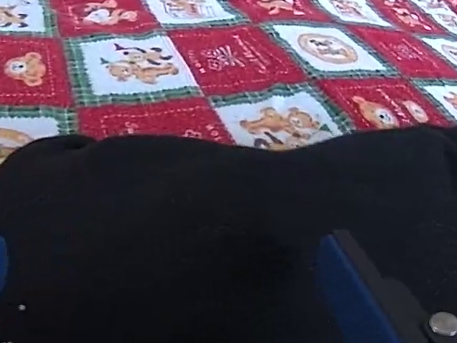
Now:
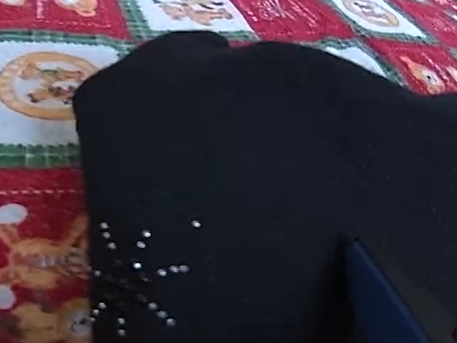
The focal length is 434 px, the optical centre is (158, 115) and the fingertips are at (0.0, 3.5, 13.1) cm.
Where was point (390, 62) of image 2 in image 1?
[339, 105]
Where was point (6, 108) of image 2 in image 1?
out of view
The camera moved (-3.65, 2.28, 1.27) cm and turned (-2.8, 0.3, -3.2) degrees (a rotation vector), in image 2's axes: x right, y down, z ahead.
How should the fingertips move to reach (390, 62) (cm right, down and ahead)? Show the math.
Same point in image 1: (339, 105)
Lens distortion: too large to triangulate
Depth ≈ 26.7 cm
Right of the camera ≈ 15.9 cm
Down from the camera ≈ -3.6 cm
From the fingertips = (right, down, depth) − fingertips = (15.9, -3.6, 26.7) − (0.0, 3.5, 13.1) = (15.9, -7.1, 13.6) cm
Would the fingertips close on that exact spot? no
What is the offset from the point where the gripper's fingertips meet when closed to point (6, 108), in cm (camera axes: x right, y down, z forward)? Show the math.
Same point in image 1: out of view, so can't triangulate
Depth ≈ 17.5 cm
Right of the camera ≈ -6.4 cm
Down from the camera ≈ -0.3 cm
From the fingertips = (right, down, depth) − fingertips = (-6.4, -0.3, 17.5) − (0.0, 3.5, 13.1) = (-6.4, -3.8, 4.4) cm
Would the fingertips close on that exact spot? no
